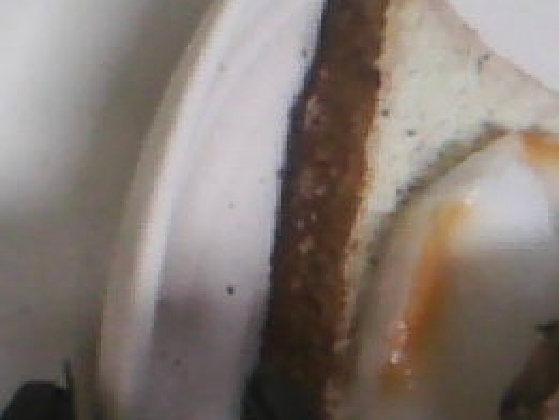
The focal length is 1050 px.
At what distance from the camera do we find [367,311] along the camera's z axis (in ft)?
0.474

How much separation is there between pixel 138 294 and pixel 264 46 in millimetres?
51

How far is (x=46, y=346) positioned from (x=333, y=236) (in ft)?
0.139

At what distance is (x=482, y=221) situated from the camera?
152 mm

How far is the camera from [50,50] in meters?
0.138

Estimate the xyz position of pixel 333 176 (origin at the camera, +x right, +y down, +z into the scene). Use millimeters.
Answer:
(7, -5, 151)

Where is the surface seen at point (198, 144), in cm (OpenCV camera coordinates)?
(-1.1, -0.9, 14.4)

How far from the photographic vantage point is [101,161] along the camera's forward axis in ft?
0.471

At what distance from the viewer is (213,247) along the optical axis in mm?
147

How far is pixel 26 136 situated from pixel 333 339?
0.161 feet

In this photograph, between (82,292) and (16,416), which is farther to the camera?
(82,292)

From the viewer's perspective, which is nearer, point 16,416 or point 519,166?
point 16,416

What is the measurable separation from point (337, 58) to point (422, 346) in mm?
44

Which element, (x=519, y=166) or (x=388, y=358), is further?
(x=519, y=166)

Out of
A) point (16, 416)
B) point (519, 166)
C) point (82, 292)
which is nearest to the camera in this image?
point (16, 416)

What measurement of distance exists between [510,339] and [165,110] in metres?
0.057

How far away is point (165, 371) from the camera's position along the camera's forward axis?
0.466 feet

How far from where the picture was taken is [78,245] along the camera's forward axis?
140mm

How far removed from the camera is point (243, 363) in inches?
5.92

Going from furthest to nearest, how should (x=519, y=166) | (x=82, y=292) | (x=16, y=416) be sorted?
1. (x=519, y=166)
2. (x=82, y=292)
3. (x=16, y=416)

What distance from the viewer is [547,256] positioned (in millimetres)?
156

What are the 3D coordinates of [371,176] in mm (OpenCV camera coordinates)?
(13, -5, 148)

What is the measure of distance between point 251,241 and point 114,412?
4.5 cm
